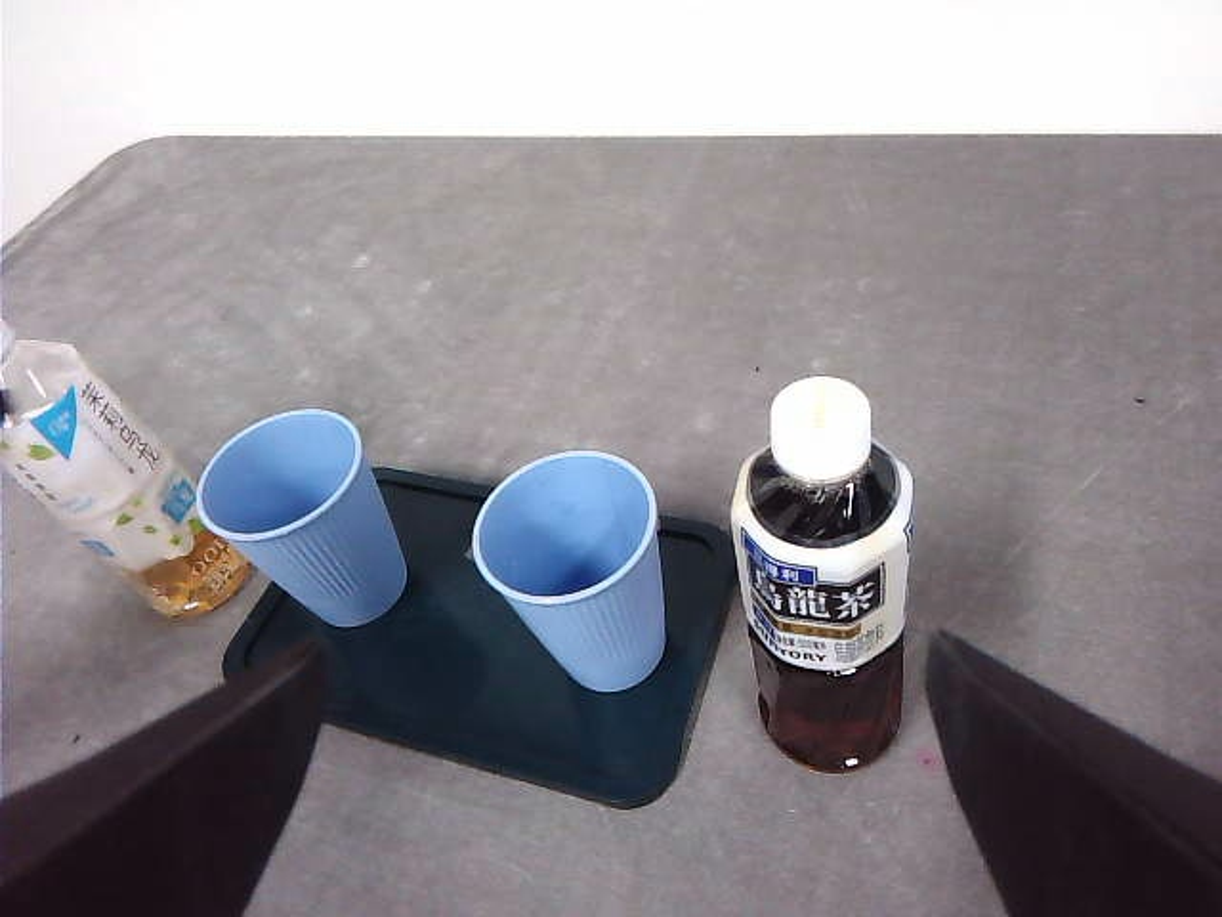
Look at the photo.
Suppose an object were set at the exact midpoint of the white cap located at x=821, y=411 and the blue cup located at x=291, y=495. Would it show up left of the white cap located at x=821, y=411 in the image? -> yes
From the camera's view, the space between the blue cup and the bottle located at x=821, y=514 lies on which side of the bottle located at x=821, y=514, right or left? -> left
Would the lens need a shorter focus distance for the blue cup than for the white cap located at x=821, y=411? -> no
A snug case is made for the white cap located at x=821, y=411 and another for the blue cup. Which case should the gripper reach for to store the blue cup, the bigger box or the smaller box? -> the bigger box
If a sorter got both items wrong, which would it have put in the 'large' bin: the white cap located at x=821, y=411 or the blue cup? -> the white cap
